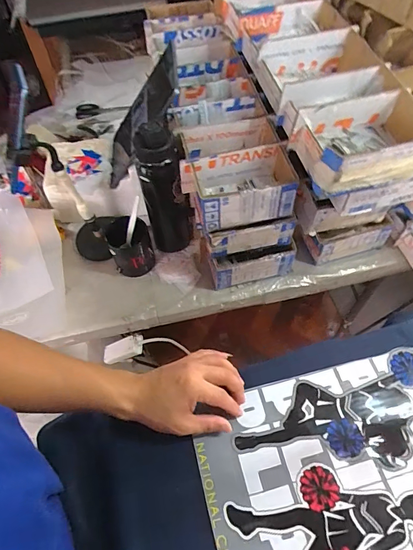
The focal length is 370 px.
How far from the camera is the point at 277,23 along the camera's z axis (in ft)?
2.370

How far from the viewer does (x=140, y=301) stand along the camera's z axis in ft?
2.379

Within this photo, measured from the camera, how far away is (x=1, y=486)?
270 millimetres

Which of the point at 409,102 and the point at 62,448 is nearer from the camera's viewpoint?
the point at 62,448

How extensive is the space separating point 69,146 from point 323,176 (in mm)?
560

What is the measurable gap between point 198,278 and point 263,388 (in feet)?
1.006

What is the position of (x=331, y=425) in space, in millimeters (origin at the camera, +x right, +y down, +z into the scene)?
(157, 190, 464)

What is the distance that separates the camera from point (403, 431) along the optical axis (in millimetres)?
460

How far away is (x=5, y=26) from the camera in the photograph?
6.910 ft

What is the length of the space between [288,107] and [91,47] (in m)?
1.254

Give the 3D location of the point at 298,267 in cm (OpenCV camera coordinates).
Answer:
(18.9, -1.5, 75.4)

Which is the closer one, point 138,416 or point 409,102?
point 138,416

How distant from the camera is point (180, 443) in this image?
0.453 metres

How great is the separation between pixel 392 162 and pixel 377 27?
0.308 meters

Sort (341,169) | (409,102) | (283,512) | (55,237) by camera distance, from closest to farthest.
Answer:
(283,512) → (341,169) → (409,102) → (55,237)

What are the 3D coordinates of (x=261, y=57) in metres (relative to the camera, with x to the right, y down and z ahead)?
(0.095, -0.379, 0.642)

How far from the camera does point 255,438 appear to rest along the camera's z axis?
45.9cm

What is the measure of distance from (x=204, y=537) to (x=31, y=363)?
270 millimetres

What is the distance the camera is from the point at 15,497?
0.920 feet

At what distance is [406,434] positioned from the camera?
0.458 metres

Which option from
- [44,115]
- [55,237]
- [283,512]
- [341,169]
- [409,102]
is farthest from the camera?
[44,115]

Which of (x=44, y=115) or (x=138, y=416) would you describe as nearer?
(x=138, y=416)

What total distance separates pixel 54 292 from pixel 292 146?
477mm
